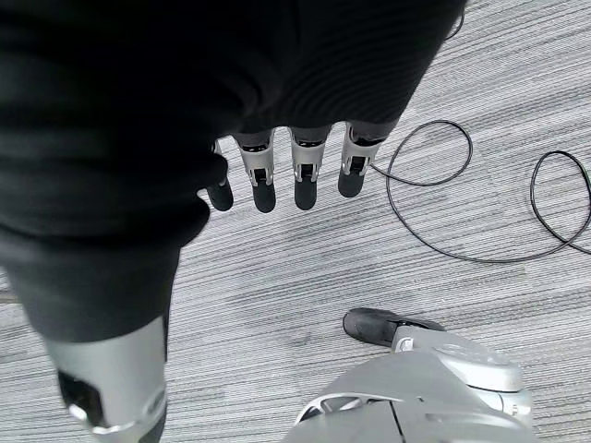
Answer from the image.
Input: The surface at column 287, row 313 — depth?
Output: 25.0 in
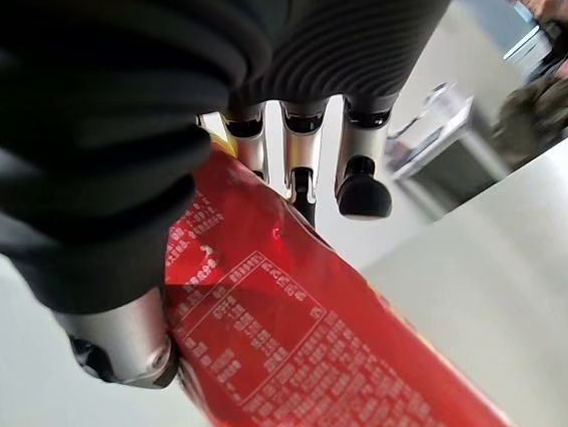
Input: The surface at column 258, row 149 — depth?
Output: 5.4 in
